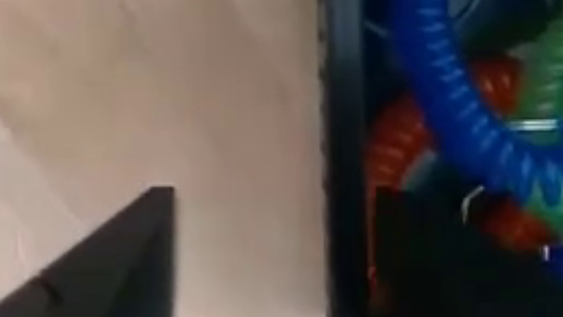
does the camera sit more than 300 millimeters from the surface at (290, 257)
no

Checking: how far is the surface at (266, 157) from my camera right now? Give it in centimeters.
14.1 centimeters

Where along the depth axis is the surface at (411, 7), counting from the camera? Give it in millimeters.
122 millimeters

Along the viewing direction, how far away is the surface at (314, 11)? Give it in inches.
5.3 inches

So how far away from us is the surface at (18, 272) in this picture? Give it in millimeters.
135 millimeters

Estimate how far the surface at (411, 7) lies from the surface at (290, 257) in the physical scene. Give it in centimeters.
5.7 centimeters

